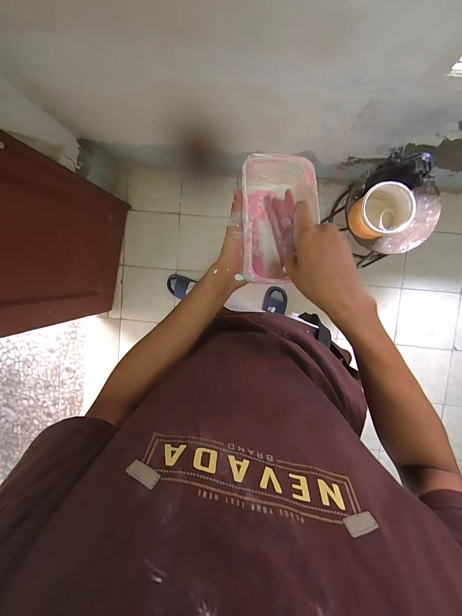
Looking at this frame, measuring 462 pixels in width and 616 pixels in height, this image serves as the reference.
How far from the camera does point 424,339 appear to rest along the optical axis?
1455 millimetres

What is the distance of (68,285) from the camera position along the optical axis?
1.161 m

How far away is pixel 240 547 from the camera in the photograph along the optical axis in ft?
0.562

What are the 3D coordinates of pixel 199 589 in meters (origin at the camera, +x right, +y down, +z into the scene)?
(-0.016, 0.146, 0.152)

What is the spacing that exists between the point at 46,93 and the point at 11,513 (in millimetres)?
1309

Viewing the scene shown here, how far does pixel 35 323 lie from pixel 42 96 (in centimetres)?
81.8

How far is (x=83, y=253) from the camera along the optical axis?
1183mm

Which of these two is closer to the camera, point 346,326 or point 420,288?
point 346,326

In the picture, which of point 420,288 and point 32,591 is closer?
point 32,591

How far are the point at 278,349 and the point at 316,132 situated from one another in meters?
0.948

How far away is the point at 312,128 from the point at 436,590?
1157 mm

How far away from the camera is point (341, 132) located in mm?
963

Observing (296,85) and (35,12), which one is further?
(296,85)

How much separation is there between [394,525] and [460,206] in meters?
1.718

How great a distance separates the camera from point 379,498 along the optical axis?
0.762ft

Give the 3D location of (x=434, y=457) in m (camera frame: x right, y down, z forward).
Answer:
(0.241, 0.177, 0.332)

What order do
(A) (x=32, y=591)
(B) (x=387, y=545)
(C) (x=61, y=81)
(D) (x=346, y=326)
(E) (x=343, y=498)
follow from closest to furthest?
1. (A) (x=32, y=591)
2. (B) (x=387, y=545)
3. (E) (x=343, y=498)
4. (D) (x=346, y=326)
5. (C) (x=61, y=81)

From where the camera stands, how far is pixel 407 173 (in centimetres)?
84.1

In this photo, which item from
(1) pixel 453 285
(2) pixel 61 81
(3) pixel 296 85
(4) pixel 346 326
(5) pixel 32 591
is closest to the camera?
(5) pixel 32 591

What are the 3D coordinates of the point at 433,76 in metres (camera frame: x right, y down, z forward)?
(0.514, -0.588, 0.675)

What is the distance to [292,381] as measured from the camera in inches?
14.33

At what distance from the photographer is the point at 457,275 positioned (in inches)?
56.66

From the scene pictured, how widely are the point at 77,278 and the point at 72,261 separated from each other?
8.0 cm
